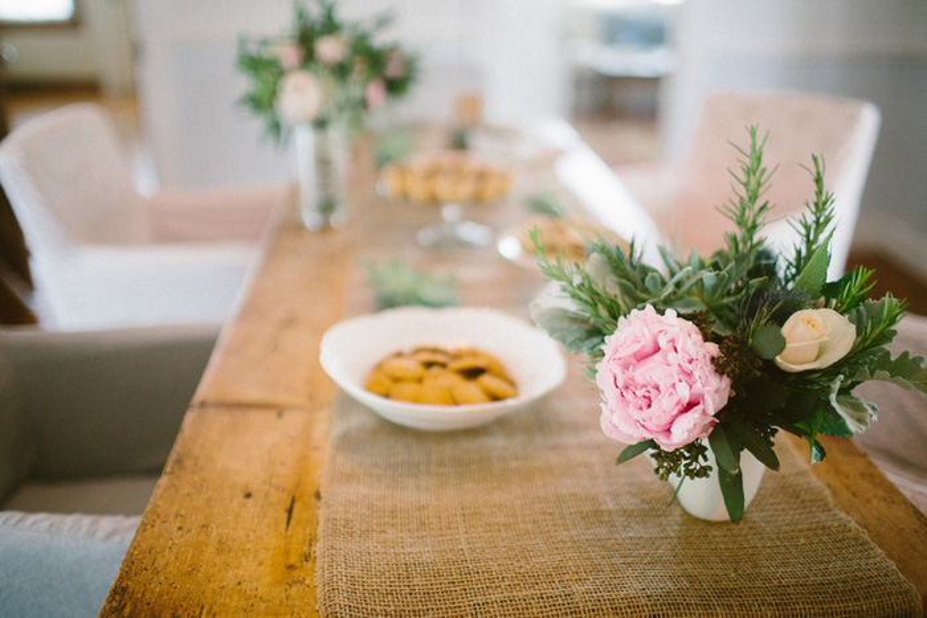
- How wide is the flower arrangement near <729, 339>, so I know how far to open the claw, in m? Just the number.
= 0.288
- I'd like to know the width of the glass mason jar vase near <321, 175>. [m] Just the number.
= 0.078
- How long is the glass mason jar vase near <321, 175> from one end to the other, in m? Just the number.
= 0.166
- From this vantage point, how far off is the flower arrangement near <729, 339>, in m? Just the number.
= 0.648
